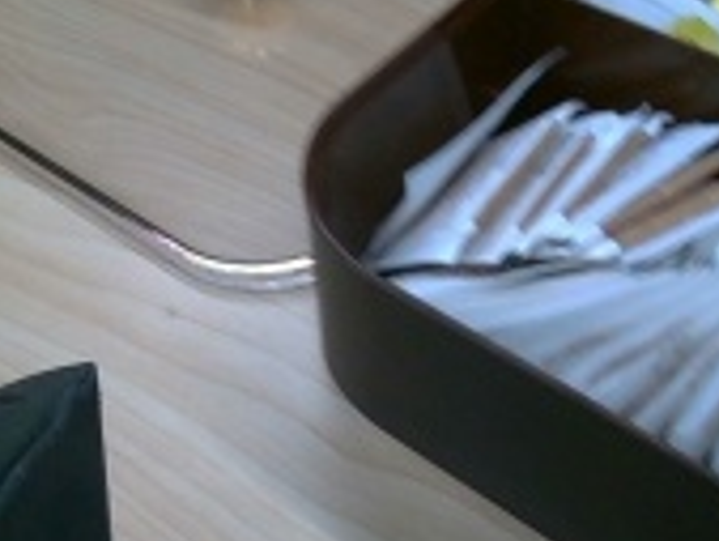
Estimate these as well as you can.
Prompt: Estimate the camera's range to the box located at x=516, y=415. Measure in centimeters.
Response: About 19.5cm.

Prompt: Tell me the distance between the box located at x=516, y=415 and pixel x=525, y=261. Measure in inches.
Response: About 2.1in, straight-line.

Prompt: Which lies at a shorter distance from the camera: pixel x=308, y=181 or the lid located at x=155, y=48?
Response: Looks like pixel x=308, y=181.

